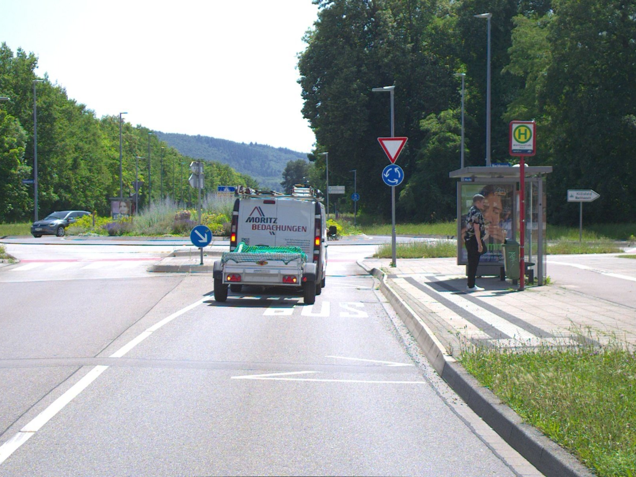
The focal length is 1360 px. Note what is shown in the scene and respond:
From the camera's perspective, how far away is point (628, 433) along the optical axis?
8879 millimetres

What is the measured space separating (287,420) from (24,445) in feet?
7.26

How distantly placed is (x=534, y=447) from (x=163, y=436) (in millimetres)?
2624

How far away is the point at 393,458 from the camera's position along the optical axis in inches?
346

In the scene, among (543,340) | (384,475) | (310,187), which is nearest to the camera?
(384,475)

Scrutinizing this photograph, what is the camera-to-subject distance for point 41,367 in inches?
537

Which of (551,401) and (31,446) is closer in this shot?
(31,446)

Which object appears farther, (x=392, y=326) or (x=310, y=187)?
(x=310, y=187)

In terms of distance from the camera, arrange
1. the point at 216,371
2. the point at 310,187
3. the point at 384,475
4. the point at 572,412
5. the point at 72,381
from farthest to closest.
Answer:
the point at 310,187 → the point at 216,371 → the point at 72,381 → the point at 572,412 → the point at 384,475

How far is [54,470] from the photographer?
8075mm

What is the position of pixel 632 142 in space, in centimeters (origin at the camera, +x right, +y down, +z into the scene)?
(1813, -550, 7890)

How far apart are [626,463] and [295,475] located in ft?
6.35

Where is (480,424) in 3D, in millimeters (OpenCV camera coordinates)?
(1242, 1413, 10436)

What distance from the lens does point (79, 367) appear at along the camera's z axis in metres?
13.6

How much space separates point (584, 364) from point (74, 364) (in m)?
5.21

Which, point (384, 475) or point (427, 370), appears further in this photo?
point (427, 370)

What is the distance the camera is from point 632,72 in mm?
78217

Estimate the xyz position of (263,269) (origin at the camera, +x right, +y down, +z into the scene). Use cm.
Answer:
(-92, 52, 2309)

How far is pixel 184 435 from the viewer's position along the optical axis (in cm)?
948

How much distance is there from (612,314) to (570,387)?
33.2 ft

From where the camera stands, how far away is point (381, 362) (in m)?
15.2

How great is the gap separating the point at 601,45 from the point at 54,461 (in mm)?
71263

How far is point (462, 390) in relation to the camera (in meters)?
12.4
